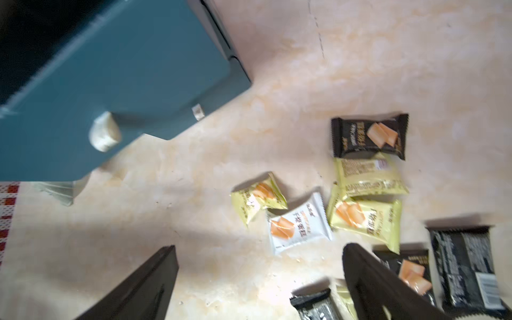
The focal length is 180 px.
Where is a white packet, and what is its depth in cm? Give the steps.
Location: (301, 226)
Edge pixels: (269, 230), (325, 215)
Apparent span = √((325 - 269)² + (230 - 215)²) = 58 px
Physical span ≈ 7.6 cm
Depth = focal length · physical span / apparent span = 180 · 7.6 / 58 = 23.6 cm
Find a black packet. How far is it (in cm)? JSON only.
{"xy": [356, 135], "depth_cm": 23.2}
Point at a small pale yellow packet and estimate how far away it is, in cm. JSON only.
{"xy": [367, 177], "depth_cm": 20.9}
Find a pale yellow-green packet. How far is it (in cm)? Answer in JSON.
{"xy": [370, 218], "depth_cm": 21.4}
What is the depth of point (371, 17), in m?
0.272
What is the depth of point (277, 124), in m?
0.287
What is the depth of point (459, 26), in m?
0.234
